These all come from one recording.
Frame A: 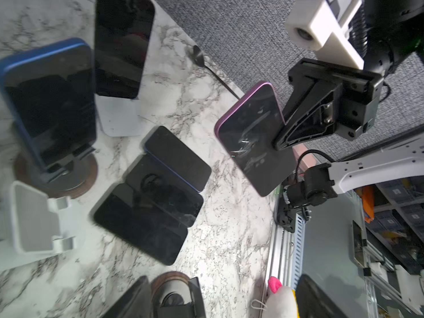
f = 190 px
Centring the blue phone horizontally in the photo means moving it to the right.
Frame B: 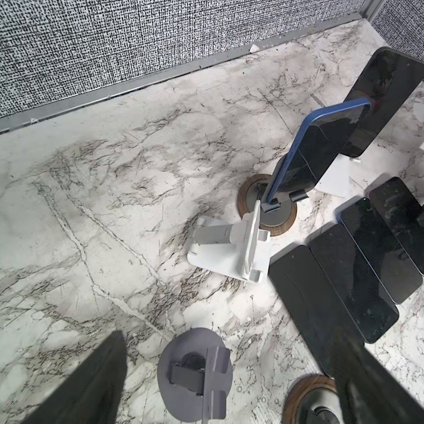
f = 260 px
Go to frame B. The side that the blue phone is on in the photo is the right.
